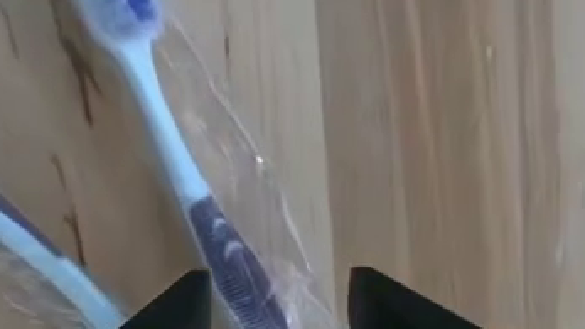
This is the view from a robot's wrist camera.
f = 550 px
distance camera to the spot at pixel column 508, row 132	0.126 m.
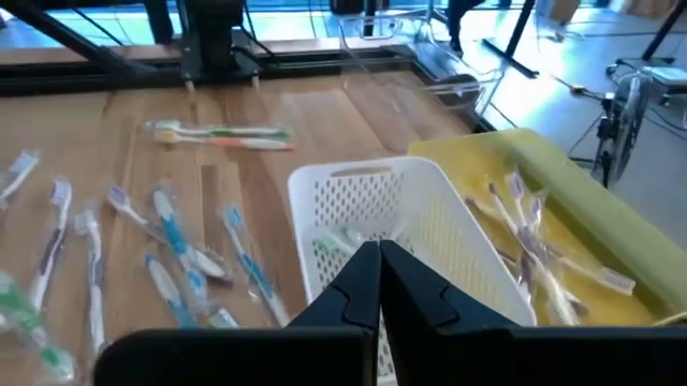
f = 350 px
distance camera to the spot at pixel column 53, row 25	0.473 m.
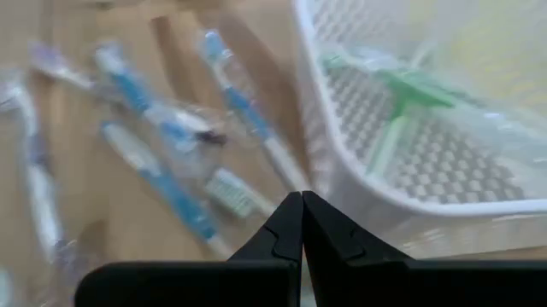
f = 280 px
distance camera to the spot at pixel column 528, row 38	0.180 m.
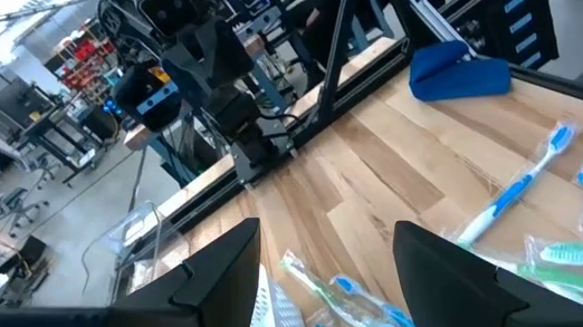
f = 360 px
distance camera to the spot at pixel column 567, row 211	0.319 m.
